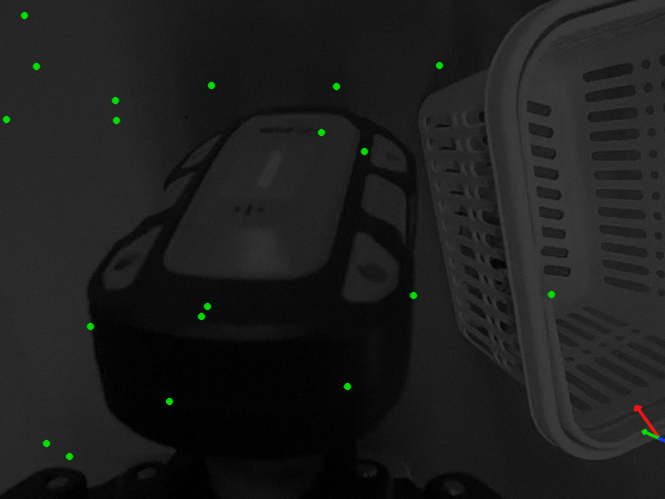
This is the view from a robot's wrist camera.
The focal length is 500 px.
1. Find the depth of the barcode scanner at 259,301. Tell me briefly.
8.0 centimeters, roughly.
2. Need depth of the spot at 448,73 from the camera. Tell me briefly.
Approximately 47.3 centimeters.
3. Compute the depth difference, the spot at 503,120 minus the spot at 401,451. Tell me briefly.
Looks like -22.5 centimeters.
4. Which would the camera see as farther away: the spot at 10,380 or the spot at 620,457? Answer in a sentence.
The spot at 620,457 is the more distant one.
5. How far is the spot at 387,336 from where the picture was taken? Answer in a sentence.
I'd estimate 8.2 centimeters.
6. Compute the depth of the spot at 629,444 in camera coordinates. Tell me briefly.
Estimated at 37.2 centimeters.
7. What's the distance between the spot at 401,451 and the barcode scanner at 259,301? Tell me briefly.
50.1 centimeters
